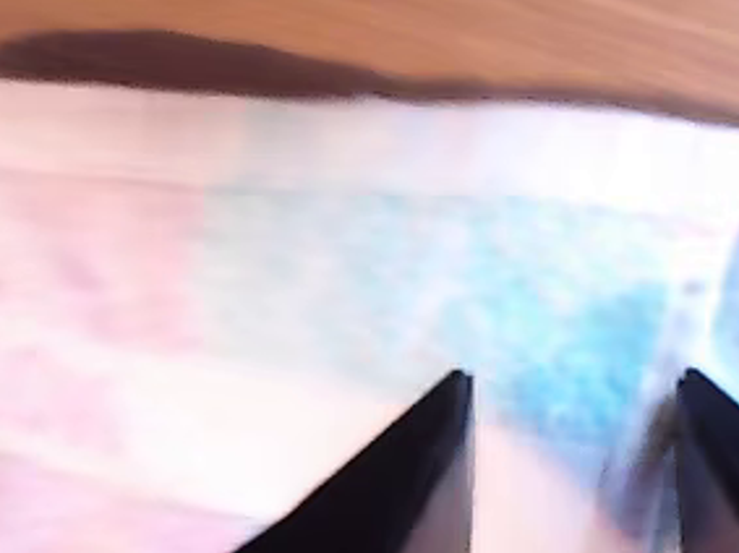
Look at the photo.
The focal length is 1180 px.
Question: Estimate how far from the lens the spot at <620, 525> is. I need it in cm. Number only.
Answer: 14.6

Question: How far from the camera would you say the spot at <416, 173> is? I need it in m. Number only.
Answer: 0.160

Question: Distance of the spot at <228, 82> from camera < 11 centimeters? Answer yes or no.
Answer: no

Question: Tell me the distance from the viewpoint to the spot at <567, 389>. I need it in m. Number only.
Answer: 0.148

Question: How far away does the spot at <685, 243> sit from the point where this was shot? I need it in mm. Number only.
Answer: 138

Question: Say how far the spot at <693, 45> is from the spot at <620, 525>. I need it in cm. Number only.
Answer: 6.0

